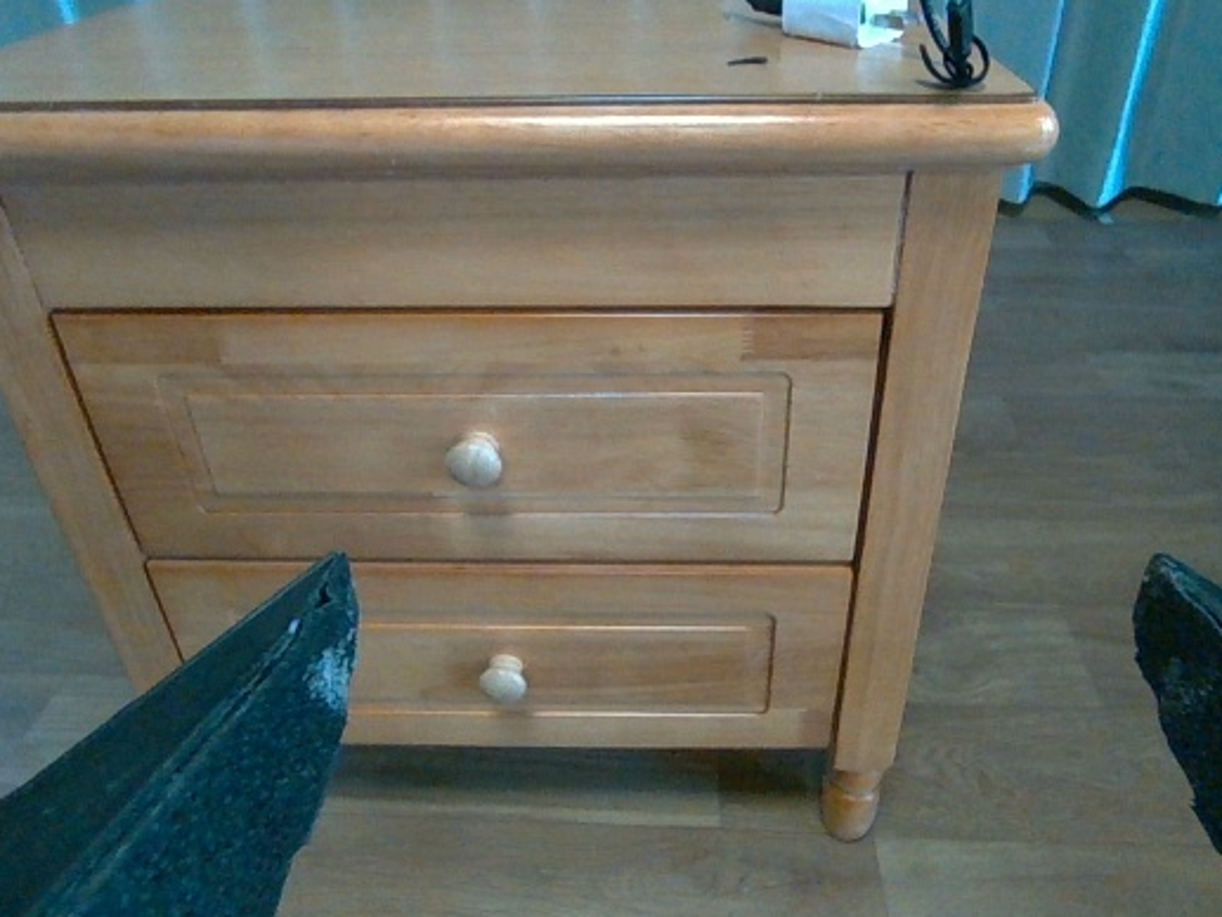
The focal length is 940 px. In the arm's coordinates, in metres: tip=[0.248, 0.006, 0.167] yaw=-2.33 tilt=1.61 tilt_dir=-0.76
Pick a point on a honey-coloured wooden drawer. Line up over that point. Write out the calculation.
Honey-coloured wooden drawer: pixel (476, 440)
Where the gripper would land: below the picture
Gap right in the picture ≈ -0.096 m
Gap up in the picture ≈ 0.293 m
Picture right, in the arm's axes = (cos(yaw), sin(yaw)) = (cos(-2.33), sin(-2.33)) = (-0.688, -0.725)
Picture up, in the arm's axes = (-sin(yaw), cos(yaw)) = (0.725, -0.688)
Move = gap right × picture right + gap up × picture up = -0.096 × (-0.688, -0.725) + 0.293 × (0.725, -0.688) = (0.278, -0.132) m
Goal = tip + move = (0.248, 0.006) + (0.278, -0.132) = (0.526, -0.126) m
Length of the move = √(0.278² + (-0.132)²) = 0.308 m
Already lined up (within 0.02 m)? 0.308 ≥ 0.02, so no
